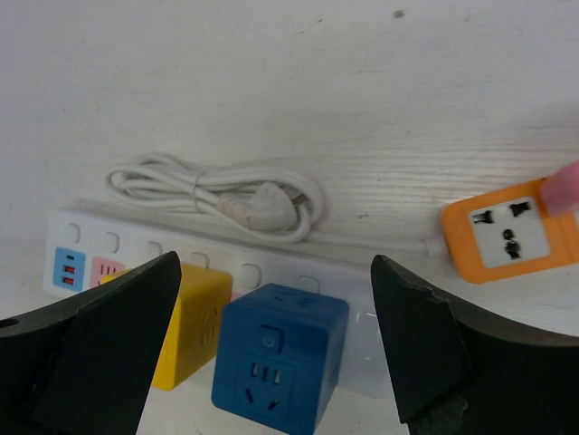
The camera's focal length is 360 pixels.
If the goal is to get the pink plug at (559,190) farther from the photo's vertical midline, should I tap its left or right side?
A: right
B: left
B
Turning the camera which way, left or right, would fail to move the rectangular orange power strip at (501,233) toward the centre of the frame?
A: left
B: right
A
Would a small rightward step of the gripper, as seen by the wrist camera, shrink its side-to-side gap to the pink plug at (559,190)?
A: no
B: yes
B
